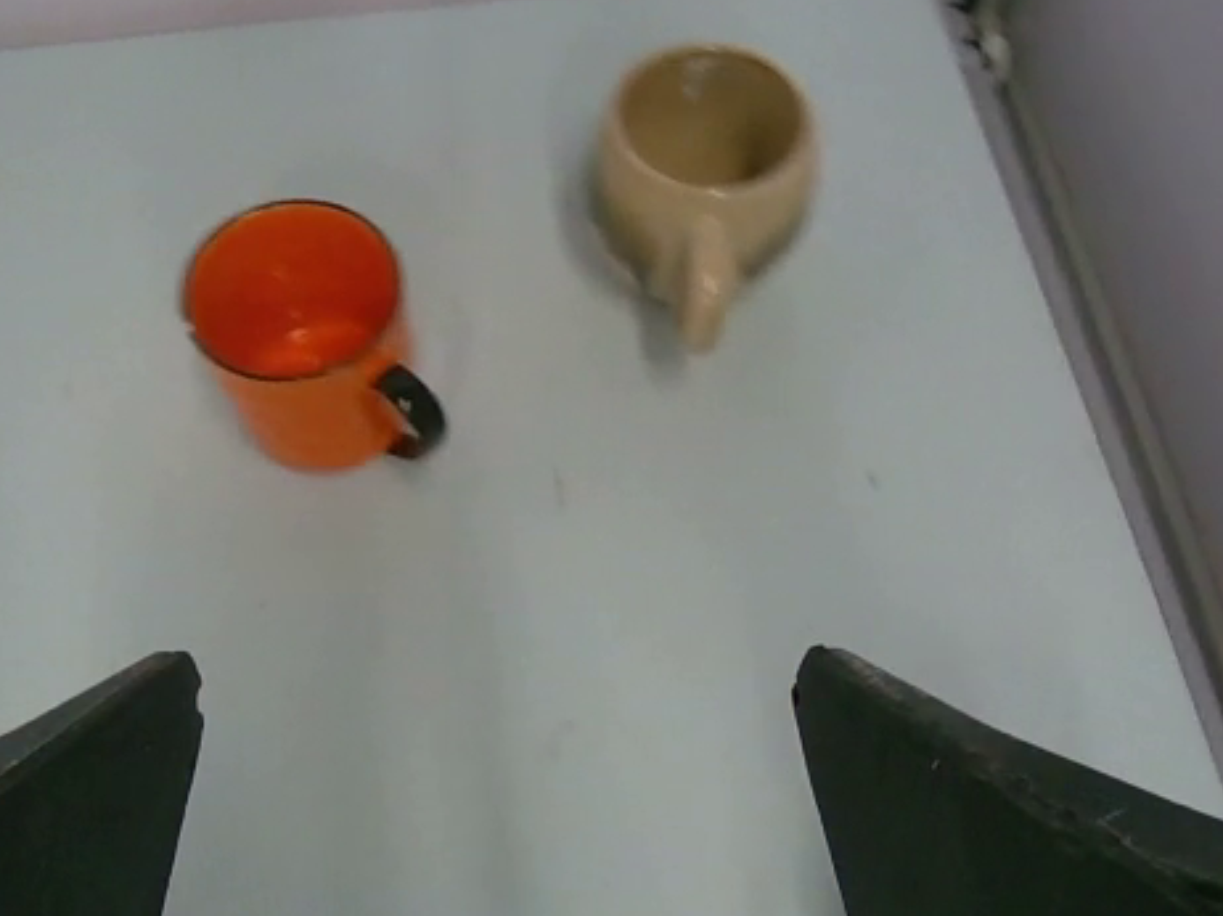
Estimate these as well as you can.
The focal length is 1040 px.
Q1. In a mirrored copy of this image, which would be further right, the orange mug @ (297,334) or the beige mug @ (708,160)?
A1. The orange mug

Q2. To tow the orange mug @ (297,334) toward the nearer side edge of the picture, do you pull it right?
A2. No

